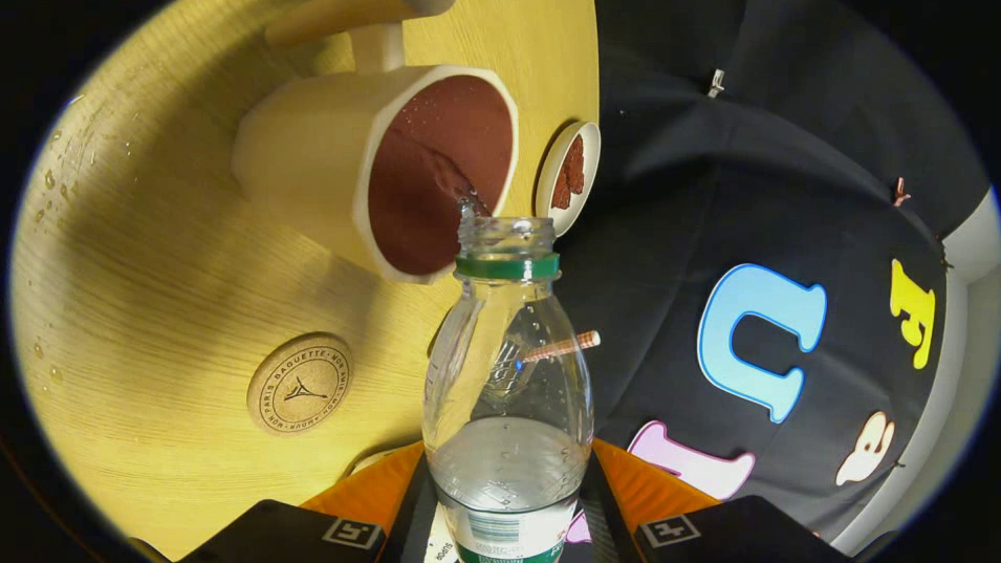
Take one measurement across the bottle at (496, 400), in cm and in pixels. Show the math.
True size: about 5.3 cm
Edge pixels: (424, 397), (590, 404)
Size in the image = sqrt((590 - 424)^2 + (404 - 397)^2) = 166 px
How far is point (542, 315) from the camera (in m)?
0.10
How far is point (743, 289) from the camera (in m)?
0.58
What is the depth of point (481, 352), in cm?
9.5
